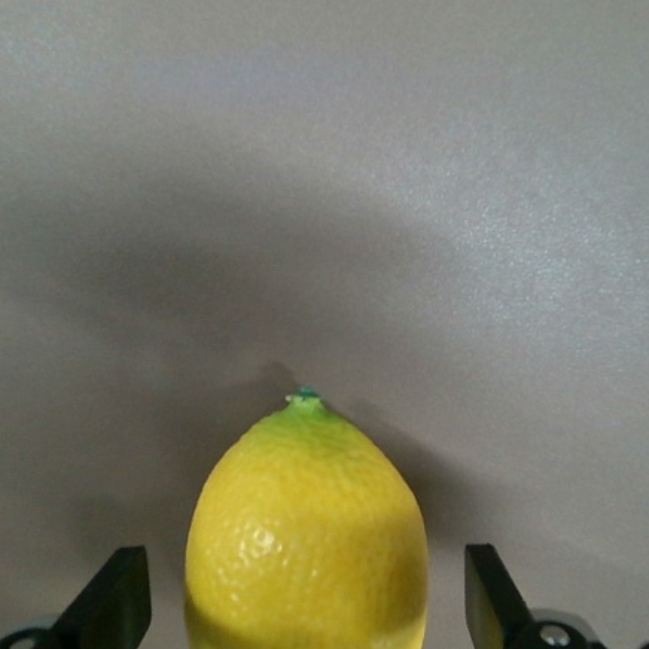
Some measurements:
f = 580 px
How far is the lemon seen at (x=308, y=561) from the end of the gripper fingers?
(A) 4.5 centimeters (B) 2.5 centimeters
A
